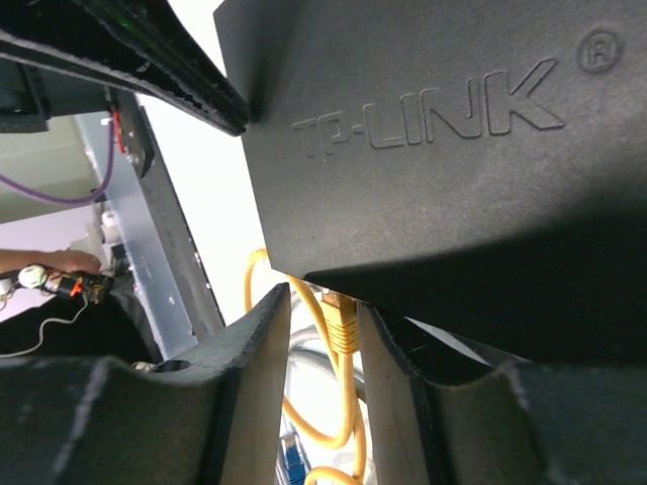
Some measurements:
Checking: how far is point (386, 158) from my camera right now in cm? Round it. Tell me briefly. 10 centimetres.
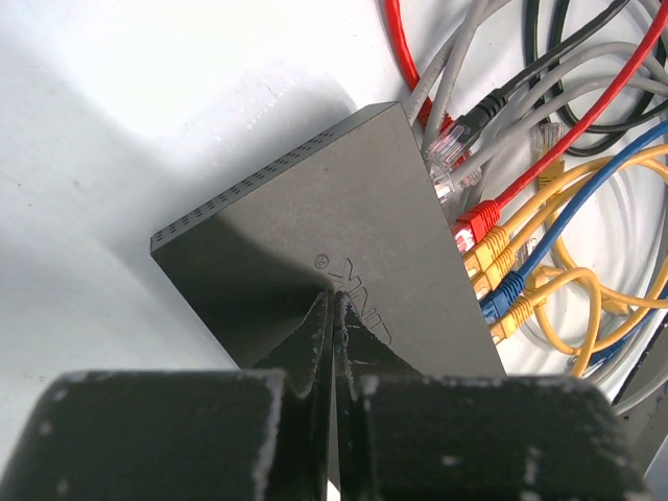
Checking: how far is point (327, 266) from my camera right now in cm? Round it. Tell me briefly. 15 centimetres.
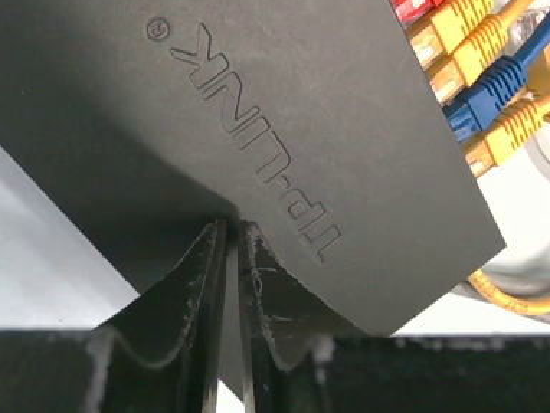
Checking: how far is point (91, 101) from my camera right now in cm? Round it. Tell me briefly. 12 centimetres.
